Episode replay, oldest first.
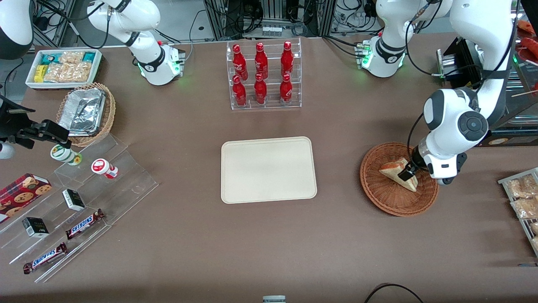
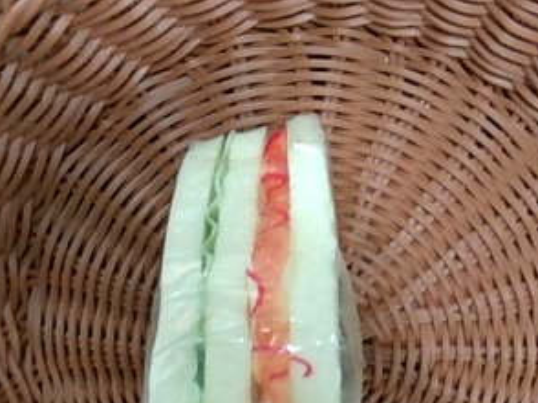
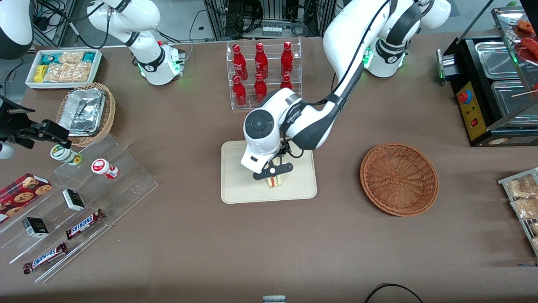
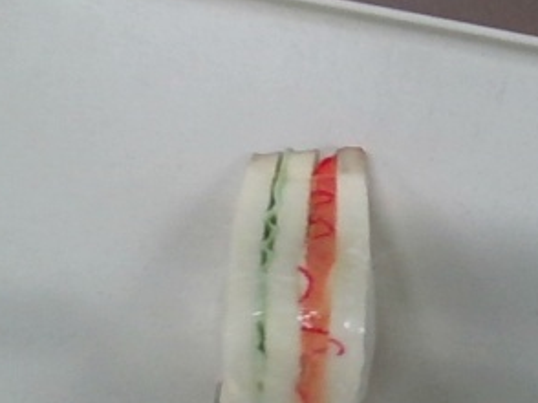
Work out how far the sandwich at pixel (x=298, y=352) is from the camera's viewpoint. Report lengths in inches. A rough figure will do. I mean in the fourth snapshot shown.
8
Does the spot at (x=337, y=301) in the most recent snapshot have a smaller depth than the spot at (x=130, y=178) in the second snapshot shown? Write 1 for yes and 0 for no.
1
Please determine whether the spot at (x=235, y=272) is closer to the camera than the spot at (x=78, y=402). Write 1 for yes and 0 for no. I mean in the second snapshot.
1
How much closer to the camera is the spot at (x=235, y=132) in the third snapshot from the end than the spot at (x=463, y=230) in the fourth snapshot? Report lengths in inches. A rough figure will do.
2
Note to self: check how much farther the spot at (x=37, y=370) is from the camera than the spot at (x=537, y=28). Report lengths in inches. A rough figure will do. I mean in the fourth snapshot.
2
